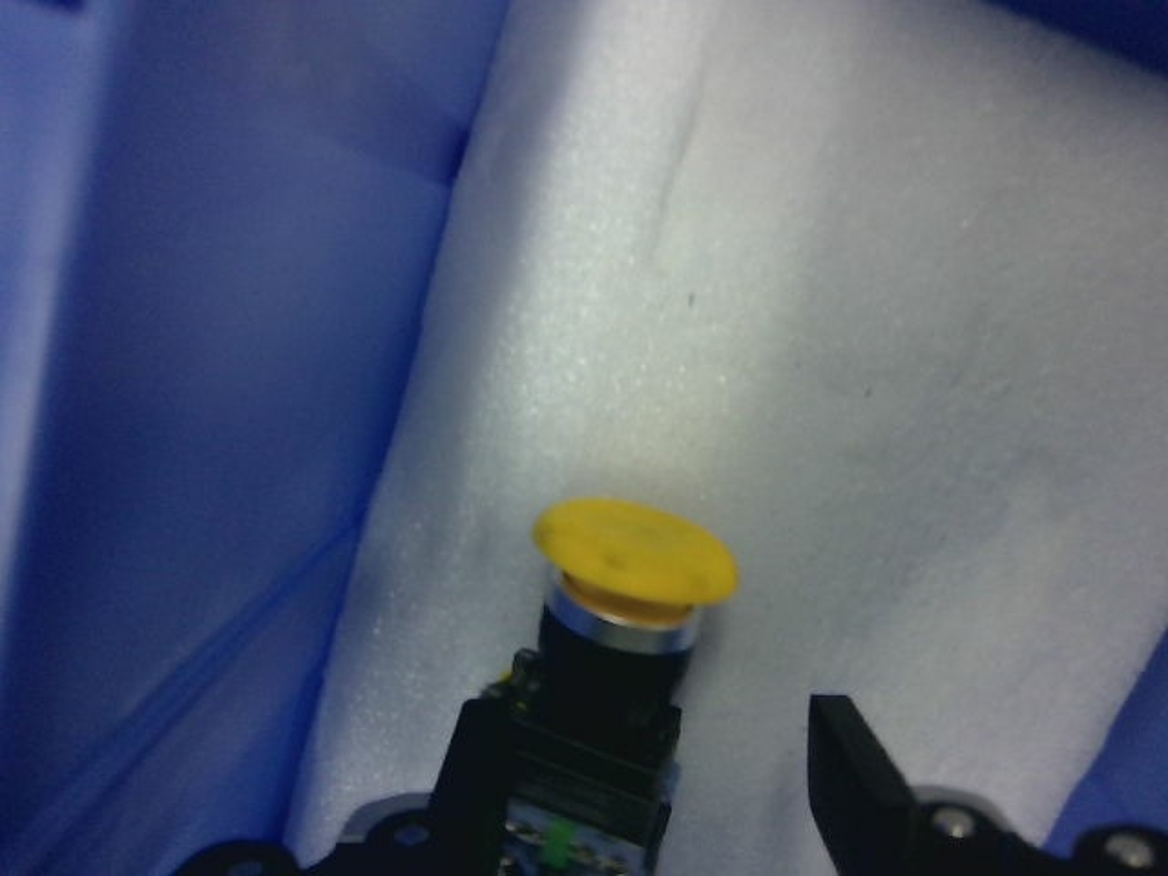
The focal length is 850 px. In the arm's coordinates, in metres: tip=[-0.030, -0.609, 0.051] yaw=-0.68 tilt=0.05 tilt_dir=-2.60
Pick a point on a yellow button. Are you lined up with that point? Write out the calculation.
Yellow button: pixel (637, 553)
Spot straight below the gripper: (654, 744)
Gap right in the image ≈ -0.003 m
Gap up in the image ≈ 0.037 m
Image right, in the arm's axes = (cos(yaw), sin(yaw)) = (cos(-0.68), sin(-0.68)) = (0.778, -0.629)
Image up, in the arm's axes = (-sin(yaw), cos(yaw)) = (0.629, 0.778)
Move = gap right × image right + gap up × image up = -0.003 × (0.778, -0.629) + 0.037 × (0.629, 0.778) = (0.021, 0.031) m
Goal = tip + move = (-0.030, -0.609) + (0.021, 0.031) = (-0.009, -0.578) m
Length of the move = √(0.021² + 0.031²) = 0.037 m
Lined up (within 0.02 m)? 0.037 ≥ 0.02, so no
